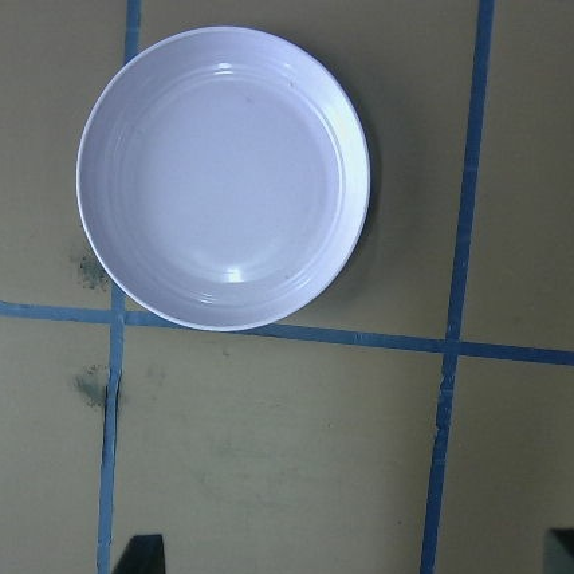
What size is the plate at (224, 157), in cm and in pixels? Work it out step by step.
Actual size ≈ 19.7 cm
Edges: (223, 27), (223, 329)
Apparent size = 329 - 27 = 302 px
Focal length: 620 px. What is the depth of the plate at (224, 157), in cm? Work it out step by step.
Depth = focal length × actual size / apparent size = 620 × 19.7 / 302 = 40.4 cm
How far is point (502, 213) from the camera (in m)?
0.415
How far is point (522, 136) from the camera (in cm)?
40.9
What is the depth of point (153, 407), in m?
0.453
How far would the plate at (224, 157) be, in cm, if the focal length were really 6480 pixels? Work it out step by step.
Depth = focal length × actual size / apparent size = 6480 × 19.7 / 302 = 422.7 cm
